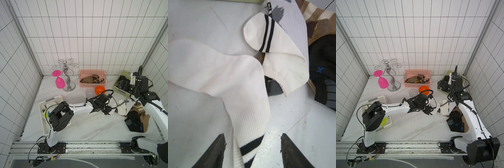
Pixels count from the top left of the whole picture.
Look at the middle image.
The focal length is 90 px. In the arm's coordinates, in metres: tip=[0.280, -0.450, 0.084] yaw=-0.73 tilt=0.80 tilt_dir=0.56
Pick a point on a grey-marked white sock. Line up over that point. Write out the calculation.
Grey-marked white sock: pixel (290, 14)
Going straight down, the gripper lands at: (240, 129)
Error right in the image ≈ 0.095 m
Error up in the image ≈ 0.207 m
Image right, in the arm's axes = (cos(yaw), sin(yaw)) = (cos(-0.73), sin(-0.73)) = (0.745, -0.667)
Image up, in the arm's axes = (-sin(yaw), cos(yaw)) = (0.667, 0.745)
Move = error right × image right + error up × image up = 0.095 × (0.745, -0.667) + 0.207 × (0.667, 0.745) = (0.209, 0.091) m
Goal = tip + move = (0.280, -0.450) + (0.209, 0.091) = (0.489, -0.359) m
Length of the move = √(0.209² + 0.091²) = 0.228 m
Lined up before the move (within 0.02 m)? 0.228 ≥ 0.02, so no
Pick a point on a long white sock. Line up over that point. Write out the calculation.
Long white sock: pixel (212, 72)
Going straight down, the gripper lands at: (240, 129)
Error right in the image ≈ -0.048 m
Error up in the image ≈ 0.084 m
Image right, in the arm's axes = (cos(yaw), sin(yaw)) = (cos(-0.73), sin(-0.73)) = (0.745, -0.667)
Image up, in the arm's axes = (-sin(yaw), cos(yaw)) = (0.667, 0.745)
Move = error right × image right + error up × image up = -0.048 × (0.745, -0.667) + 0.084 × (0.667, 0.745) = (0.020, 0.095) m
Goal = tip + move = (0.280, -0.450) + (0.020, 0.095) = (0.300, -0.355) m
Length of the move = √(0.020² + 0.095²) = 0.097 m
Lined up before the move (within 0.02 m)? 0.097 ≥ 0.02, so no
